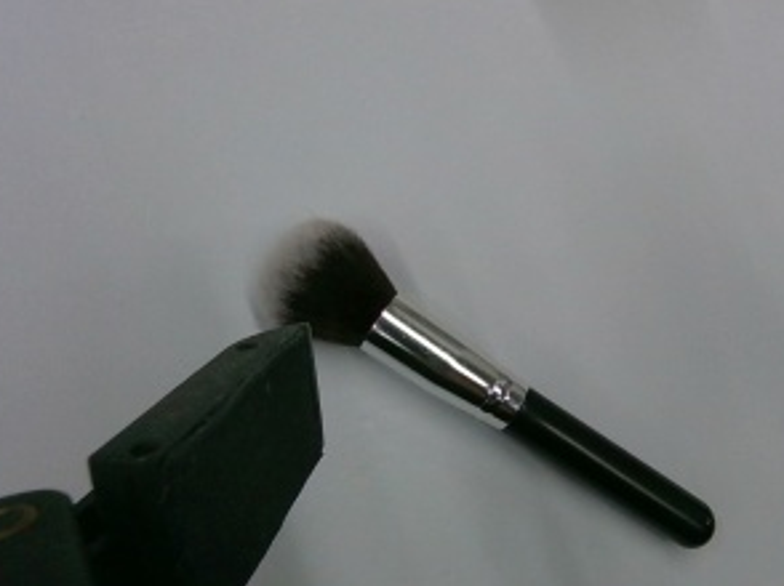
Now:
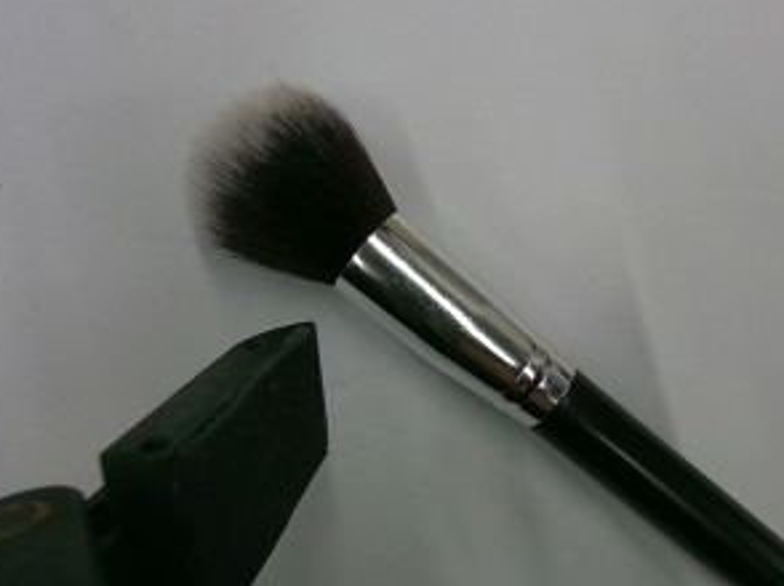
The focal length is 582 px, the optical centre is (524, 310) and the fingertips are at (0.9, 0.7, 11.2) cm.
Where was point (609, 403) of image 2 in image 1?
[554, 408]
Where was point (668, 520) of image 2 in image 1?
[605, 485]
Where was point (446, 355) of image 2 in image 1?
[439, 384]
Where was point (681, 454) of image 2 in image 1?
[607, 437]
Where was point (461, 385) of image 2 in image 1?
[451, 405]
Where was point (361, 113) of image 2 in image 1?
[368, 233]
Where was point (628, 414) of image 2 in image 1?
[569, 413]
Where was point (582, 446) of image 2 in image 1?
[540, 437]
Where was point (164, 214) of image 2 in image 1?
[235, 311]
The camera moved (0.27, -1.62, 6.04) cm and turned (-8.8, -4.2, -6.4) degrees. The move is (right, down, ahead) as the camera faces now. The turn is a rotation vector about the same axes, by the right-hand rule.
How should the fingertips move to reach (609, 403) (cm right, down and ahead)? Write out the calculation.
Same point in image 1: (554, 408)
Lens distortion: small
With the camera's turn undone = (554, 408) rotated by (8.8, 4.2, 6.4) degrees = (590, 323)
Disparity in y = 323 - 403 = -80 px
Pixels from centre = 323 - 310 = 13 px
Depth = (focal length * move down - pixels from centre * move ahead) / disparity = (582 * (-1.62) - 13 * 6.04) / (-80) = (-942.84 - 78.52) / (-80) = -1021.36 / (-80) = 12.8 cm
Right of the camera = (x - centre x) * depth / focal length = (609 - 524) * 12.8 / 582 = 1.9 cm
Down from the camera = (y - centre y) * depth / focal length = (403 - 310) * 12.8 / 582 = 2.0 cm
Offset = (right, down, depth) - fingertips = (1.9, 2.0, 12.8) - (0.9, 0.7, 11.2) = (1.0, 1.3, 1.6) cm
Is that point where the fingertips would close? maybe
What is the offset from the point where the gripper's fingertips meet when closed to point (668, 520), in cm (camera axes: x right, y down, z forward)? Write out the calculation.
Same point in image 1: (605, 485)
Lens distortion: small
With the camera's turn undone = (605, 485) rotated by (8.8, 4.2, 6.4) degrees = (631, 403)
Disparity in y = 403 - 520 = -117 px
Pixels from centre = 403 - 310 = 93 px
Depth = (focal length * move down - pixels from centre * move ahead) / disparity = (582 * (-1.62) - 93 * 6.04) / (-117) = (-942.84 - 561.72) / (-117) = -1504.56 / (-117) = 12.9 cm
Right of the camera = (x - centre x) * depth / focal length = (668 - 524) * 12.9 / 582 = 3.2 cm
Down from the camera = (y - centre y) * depth / focal length = (520 - 310) * 12.9 / 582 = 4.7 cm
Offset = (right, down, depth) - fingertips = (3.2, 4.7, 12.9) - (0.9, 0.7, 11.2) = (2.3, 4.0, 1.7) cm
Is that point where the fingertips would close? no
